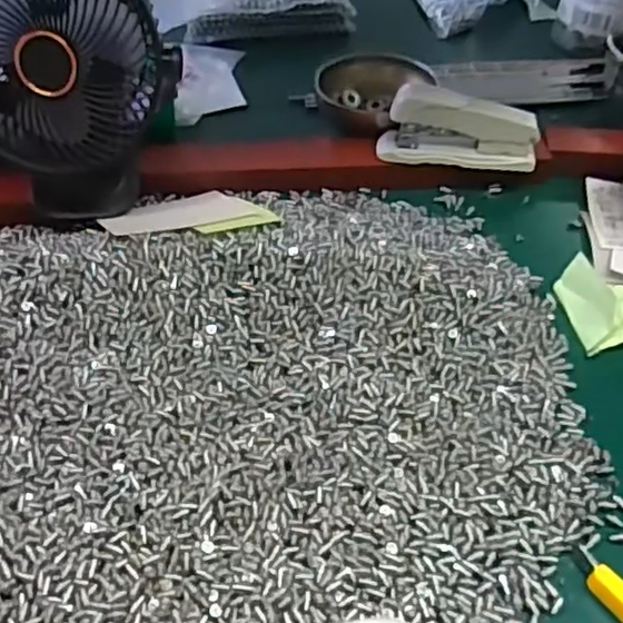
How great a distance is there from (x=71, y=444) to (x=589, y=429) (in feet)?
1.030

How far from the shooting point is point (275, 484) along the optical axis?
1.279ft

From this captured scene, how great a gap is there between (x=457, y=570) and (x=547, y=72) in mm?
568

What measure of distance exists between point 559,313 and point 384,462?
0.190m

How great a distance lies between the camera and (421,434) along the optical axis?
428mm

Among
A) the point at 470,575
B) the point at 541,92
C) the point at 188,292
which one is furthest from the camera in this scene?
the point at 541,92

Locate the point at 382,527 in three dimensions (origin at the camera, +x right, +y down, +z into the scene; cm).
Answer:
(3.9, 12.0, 38.4)

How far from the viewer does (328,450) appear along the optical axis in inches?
16.28

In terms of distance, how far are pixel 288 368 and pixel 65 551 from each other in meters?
0.180

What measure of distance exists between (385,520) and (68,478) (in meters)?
0.182

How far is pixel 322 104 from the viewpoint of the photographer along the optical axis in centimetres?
66.3

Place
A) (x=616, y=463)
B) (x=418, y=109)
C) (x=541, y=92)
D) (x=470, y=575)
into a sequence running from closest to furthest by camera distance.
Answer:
(x=470, y=575) → (x=616, y=463) → (x=418, y=109) → (x=541, y=92)

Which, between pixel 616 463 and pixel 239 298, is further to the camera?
pixel 239 298

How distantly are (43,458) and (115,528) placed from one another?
0.073 metres

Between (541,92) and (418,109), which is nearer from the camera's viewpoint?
(418,109)

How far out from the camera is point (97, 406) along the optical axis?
0.416 meters

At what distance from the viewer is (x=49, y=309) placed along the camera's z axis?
1.488ft

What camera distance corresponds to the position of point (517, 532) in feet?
1.272

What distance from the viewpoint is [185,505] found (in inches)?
14.55

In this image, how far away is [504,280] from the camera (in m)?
0.529

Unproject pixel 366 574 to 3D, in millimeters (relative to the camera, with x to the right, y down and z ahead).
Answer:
(29, 137, 360)

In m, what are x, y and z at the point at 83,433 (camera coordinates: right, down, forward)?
(-0.137, 0.073, 0.407)

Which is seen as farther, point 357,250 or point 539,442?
point 357,250
